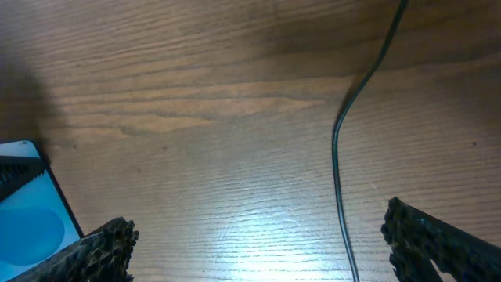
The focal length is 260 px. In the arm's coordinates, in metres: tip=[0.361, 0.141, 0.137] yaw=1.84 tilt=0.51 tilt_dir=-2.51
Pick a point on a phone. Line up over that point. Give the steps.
Phone: pixel (41, 229)
Spot straight below the gripper: (279, 184)
Error right in the picture ~ -0.239 m
Error up in the picture ~ -0.051 m
Picture right, in the arm's axes = (cos(yaw), sin(yaw)) = (cos(1.84), sin(1.84)) = (-0.266, 0.964)
Picture up, in the arm's axes = (-sin(yaw), cos(yaw)) = (-0.964, -0.266)
Move = error right * picture right + error up * picture up = -0.239 * (-0.266, 0.964) + (-0.051) * (-0.964, -0.266) = (0.113, -0.217) m
New position = tip + move = (0.361, 0.141) + (0.113, -0.217) = (0.474, -0.076) m
Length of the move = sqrt(0.113**2 + (-0.217)**2) = 0.245 m
Lined up before moving (within 0.02 m)? 0.245 >= 0.02, so no
